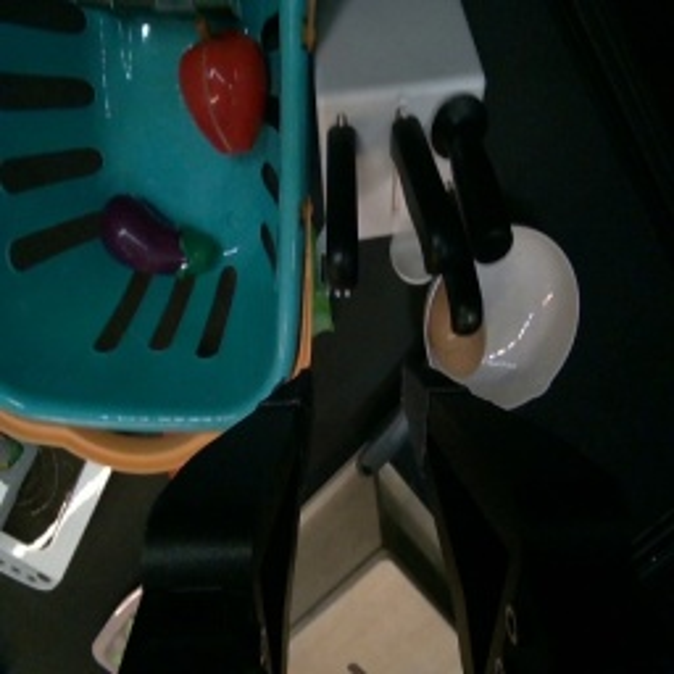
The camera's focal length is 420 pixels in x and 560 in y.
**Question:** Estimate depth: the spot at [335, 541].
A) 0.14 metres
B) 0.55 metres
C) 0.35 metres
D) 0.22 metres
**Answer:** C

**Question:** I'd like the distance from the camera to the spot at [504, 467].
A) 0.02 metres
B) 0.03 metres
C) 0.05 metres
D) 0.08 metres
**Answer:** D

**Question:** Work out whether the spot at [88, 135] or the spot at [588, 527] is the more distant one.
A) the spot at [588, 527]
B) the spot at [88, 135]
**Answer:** B

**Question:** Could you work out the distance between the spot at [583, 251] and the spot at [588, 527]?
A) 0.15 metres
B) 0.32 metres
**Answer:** B

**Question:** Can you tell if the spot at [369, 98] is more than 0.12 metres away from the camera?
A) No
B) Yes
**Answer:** B

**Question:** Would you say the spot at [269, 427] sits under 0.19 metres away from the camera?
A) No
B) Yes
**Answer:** B

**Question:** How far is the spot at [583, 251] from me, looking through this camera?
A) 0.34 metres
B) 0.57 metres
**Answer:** A

